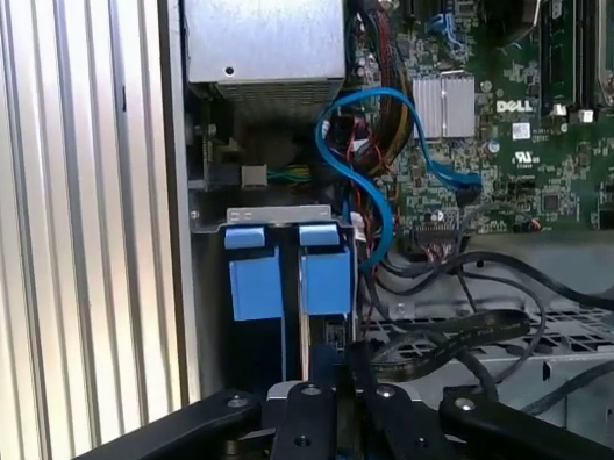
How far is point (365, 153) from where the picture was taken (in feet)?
0.909

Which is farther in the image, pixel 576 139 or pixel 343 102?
pixel 576 139

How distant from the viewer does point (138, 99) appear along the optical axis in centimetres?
34.0

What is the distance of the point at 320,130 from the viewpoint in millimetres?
232

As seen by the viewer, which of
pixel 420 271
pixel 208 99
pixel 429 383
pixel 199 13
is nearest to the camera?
pixel 199 13

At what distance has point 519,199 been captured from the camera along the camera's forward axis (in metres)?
0.341

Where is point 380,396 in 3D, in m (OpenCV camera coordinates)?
(0.017, 0.037, 0.104)

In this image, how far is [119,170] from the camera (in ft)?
1.121

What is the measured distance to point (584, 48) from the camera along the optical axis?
1.056ft

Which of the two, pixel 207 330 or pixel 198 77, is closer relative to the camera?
pixel 198 77

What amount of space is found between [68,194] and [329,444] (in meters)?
0.320

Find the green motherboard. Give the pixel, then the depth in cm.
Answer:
[509,110], 33.3 cm

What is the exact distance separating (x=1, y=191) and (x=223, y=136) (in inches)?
8.70

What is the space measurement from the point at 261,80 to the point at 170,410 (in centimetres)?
28.1

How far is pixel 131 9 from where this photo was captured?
0.334 meters

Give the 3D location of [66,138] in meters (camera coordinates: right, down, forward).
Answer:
(-0.178, -0.068, 0.336)

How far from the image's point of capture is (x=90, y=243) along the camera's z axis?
34.3 centimetres

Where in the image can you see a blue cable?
(419, 131)

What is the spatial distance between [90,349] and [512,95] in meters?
0.367
